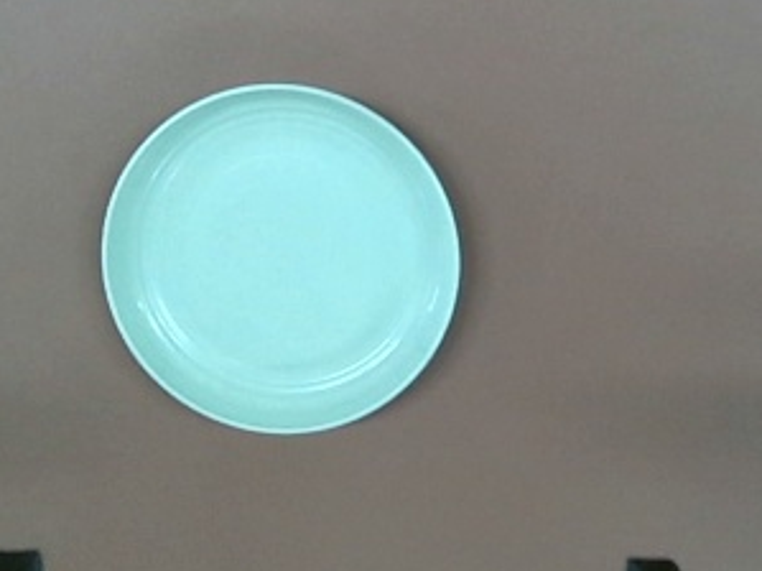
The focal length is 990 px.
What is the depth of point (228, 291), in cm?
56.7
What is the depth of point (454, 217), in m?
0.562
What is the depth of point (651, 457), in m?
0.581
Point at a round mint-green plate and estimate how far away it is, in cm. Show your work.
Position in the image: (281, 240)
Endpoints: (103, 258), (460, 258)
Span in pixels = 460 - 103 = 357 px
Physical span ≈ 19.9 cm
Depth = focal length · physical span / span in pixels = 990 · 19.9 / 357 = 55.2 cm
